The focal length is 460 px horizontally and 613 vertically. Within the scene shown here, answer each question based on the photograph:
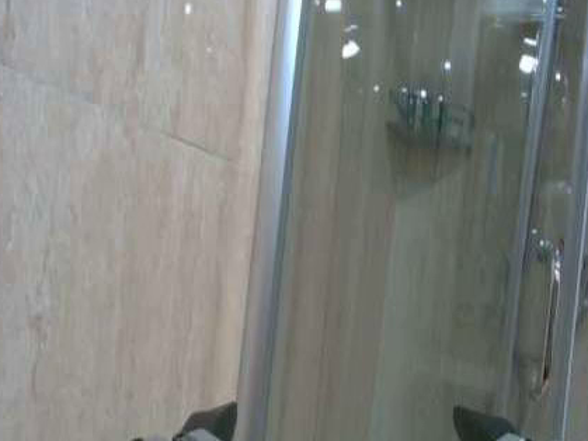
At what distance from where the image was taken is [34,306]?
0.41 meters

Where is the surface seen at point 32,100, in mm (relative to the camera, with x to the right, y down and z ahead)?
(-215, -74, 399)

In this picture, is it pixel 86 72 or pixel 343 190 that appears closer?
pixel 86 72

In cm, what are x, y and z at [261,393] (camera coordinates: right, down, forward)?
(-4.6, 20.3, 70.4)

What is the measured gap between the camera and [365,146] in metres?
0.69

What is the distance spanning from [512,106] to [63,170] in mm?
537

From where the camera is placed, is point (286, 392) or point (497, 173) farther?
point (286, 392)

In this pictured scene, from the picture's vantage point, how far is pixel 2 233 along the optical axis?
0.38 m

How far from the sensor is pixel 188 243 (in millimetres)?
587

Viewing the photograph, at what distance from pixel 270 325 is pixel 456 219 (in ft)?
1.00

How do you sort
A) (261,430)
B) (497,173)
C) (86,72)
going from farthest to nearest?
(261,430) → (497,173) → (86,72)

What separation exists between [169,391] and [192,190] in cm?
19.2

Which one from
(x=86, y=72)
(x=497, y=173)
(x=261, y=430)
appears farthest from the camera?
(x=261, y=430)

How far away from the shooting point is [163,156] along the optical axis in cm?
53.7

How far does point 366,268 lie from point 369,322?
2.34 inches

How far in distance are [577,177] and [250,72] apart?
46.5cm

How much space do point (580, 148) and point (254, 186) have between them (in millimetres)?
459

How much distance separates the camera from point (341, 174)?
698 millimetres

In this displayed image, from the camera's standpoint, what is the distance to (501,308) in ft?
1.91

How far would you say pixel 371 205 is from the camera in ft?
2.21

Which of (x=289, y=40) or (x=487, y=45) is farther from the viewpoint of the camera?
(x=289, y=40)

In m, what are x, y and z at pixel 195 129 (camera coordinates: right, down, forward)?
(-0.118, -0.084, 0.584)

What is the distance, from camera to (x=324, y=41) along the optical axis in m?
0.73
